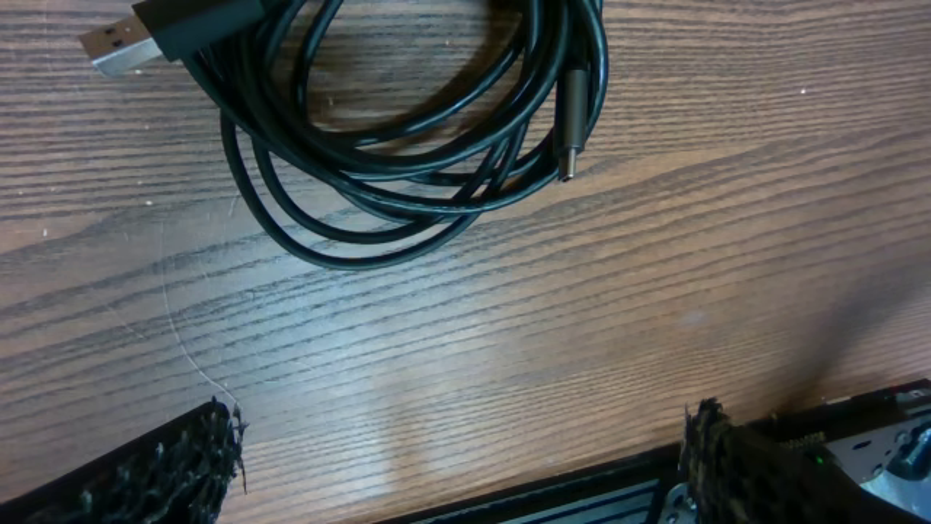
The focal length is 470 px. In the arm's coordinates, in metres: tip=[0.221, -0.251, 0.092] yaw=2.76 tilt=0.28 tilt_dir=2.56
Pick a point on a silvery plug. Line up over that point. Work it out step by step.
Silvery plug: pixel (120, 42)
Where the gripper would land: (393, 229)
Gap right in the image ≈ -0.059 m
Gap up in the image ≈ 0.068 m
Image right, in the arm's axes = (cos(yaw), sin(yaw)) = (cos(2.76), sin(2.76)) = (-0.928, 0.372)
Image up, in the arm's axes = (-sin(yaw), cos(yaw)) = (-0.372, -0.928)
Move = gap right × image right + gap up × image up = -0.059 × (-0.928, 0.372) + 0.068 × (-0.372, -0.928) = (0.029, -0.085) m
Target = tip + move = (0.221, -0.251) + (0.029, -0.085) = (0.250, -0.336) m
Distance to move = √(0.029² + (-0.085)²) = 0.090 m
Lined up before the move (within 0.02 m)? 0.090 ≥ 0.02, so no
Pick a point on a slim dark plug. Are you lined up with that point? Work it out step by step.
Slim dark plug: pixel (572, 130)
Where the gripper would land: (393, 229)
Gap right in the image ≈ 0.042 m
Gap up in the image ≈ 0.047 m
Image right, in the arm's axes = (cos(yaw), sin(yaw)) = (cos(2.76), sin(2.76)) = (-0.928, 0.372)
Image up, in the arm's axes = (-sin(yaw), cos(yaw)) = (-0.372, -0.928)
Move = gap right × image right + gap up × image up = 0.042 × (-0.928, 0.372) + 0.047 × (-0.372, -0.928) = (-0.056, -0.028) m
Target = tip + move = (0.221, -0.251) + (-0.056, -0.028) = (0.165, -0.279) m
Distance to move = √((-0.056)² + (-0.028)²) = 0.063 m
Lined up (within 0.02 m)? 0.063 ≥ 0.02, so no
